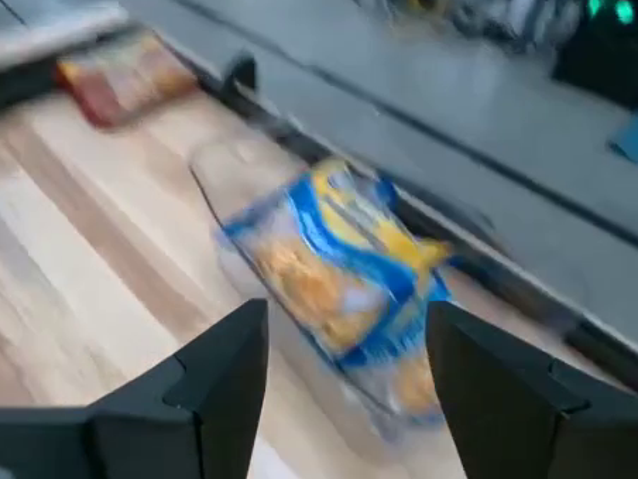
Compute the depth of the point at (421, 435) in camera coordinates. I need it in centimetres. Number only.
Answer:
31.7
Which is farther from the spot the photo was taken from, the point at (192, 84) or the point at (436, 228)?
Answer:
point at (192, 84)
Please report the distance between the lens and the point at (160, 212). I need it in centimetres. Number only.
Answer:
44.4
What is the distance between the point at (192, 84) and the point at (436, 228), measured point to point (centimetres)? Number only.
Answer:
34.8
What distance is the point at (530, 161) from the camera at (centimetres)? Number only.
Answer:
177.7
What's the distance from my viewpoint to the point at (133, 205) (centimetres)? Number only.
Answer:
44.7
